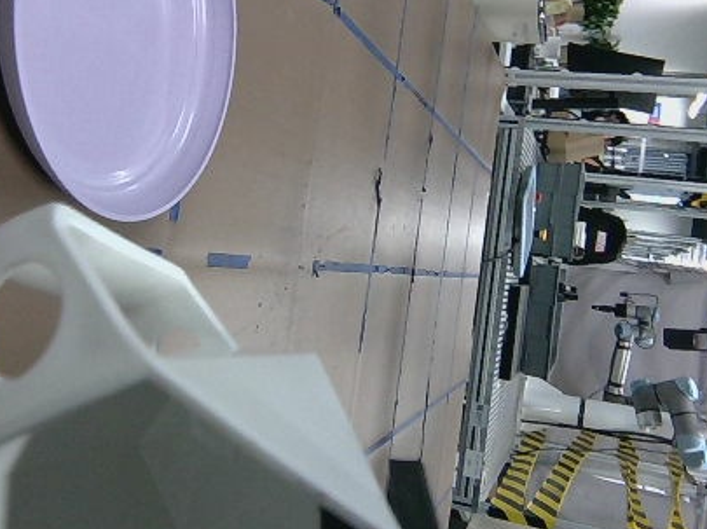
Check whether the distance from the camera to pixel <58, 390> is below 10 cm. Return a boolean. false
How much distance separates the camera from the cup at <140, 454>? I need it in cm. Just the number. 16.8
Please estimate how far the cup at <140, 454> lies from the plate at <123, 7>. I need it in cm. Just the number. 35.3
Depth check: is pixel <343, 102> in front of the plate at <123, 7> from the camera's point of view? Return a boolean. false
